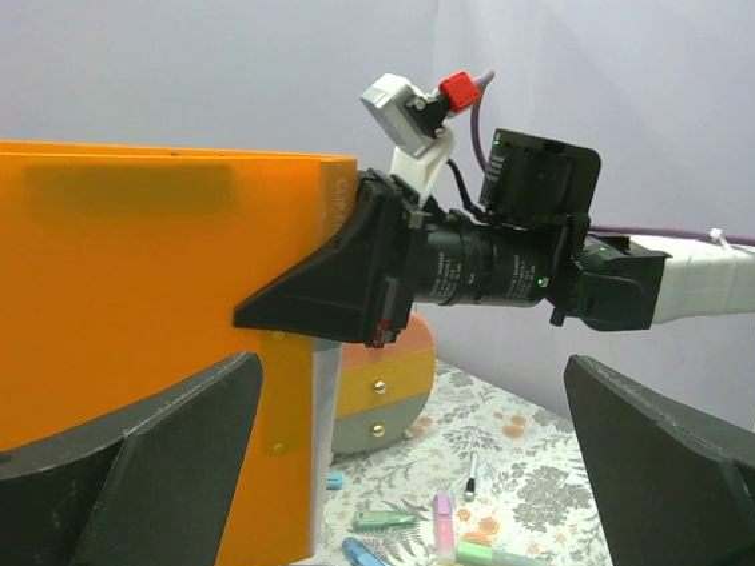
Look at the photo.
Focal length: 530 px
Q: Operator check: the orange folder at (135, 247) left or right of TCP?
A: Going by the photo, left.
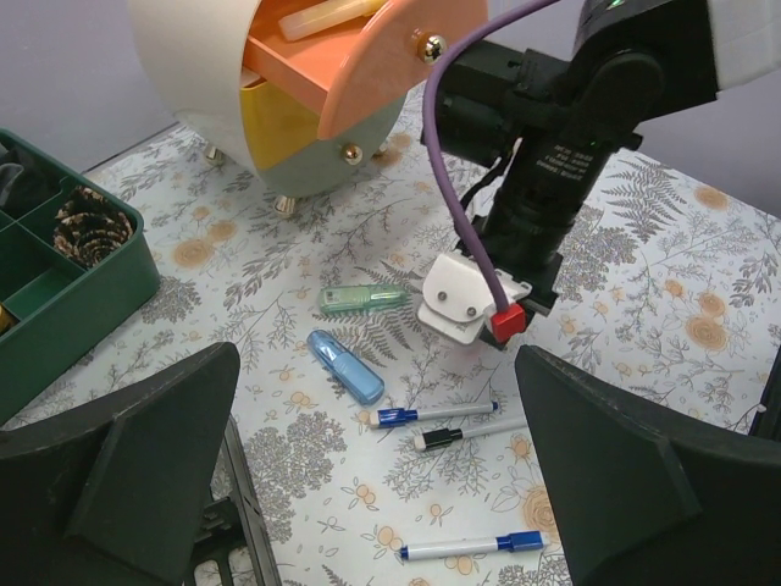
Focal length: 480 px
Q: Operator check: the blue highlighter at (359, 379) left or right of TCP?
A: Going by the photo, left.
